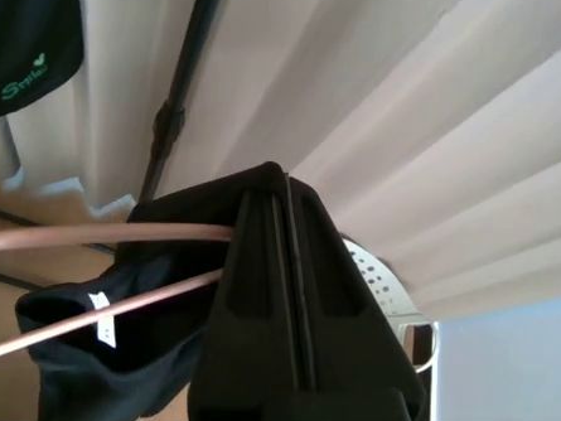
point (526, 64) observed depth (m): 0.56
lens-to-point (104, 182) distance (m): 1.07
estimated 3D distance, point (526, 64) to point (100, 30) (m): 0.61
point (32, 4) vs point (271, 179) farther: point (32, 4)
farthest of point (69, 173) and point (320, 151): point (69, 173)
